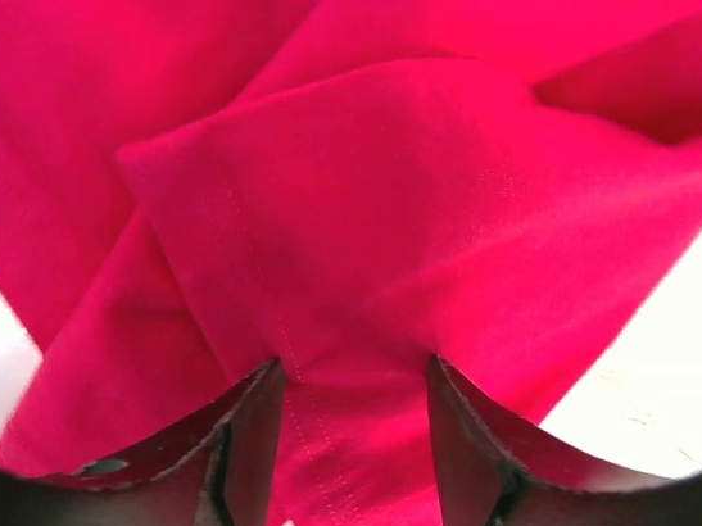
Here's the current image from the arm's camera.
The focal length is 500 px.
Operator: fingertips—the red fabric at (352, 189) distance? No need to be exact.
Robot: ~5 cm.
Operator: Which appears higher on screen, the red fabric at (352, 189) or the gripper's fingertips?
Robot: The red fabric at (352, 189).
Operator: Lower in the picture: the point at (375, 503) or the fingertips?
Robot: The point at (375, 503).
